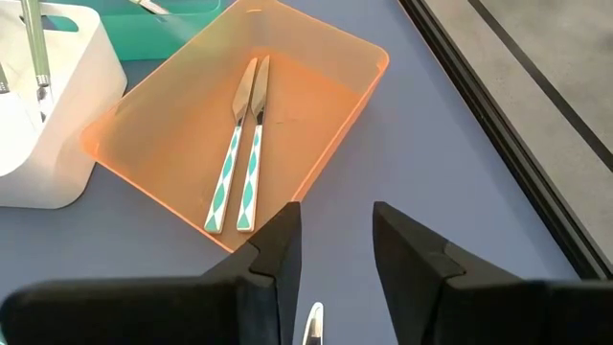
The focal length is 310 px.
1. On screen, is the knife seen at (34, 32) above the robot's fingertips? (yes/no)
yes
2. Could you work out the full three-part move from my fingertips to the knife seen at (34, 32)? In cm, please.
27 left, then 8 up, then 23 forward
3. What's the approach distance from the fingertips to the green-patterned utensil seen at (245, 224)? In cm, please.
16
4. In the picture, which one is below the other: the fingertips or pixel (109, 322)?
pixel (109, 322)
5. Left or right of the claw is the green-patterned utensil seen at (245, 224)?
left
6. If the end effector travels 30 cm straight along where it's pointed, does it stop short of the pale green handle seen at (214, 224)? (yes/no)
no
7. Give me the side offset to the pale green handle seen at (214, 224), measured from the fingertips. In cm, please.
9 left
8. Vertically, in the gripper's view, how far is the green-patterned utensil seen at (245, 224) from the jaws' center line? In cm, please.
9 down
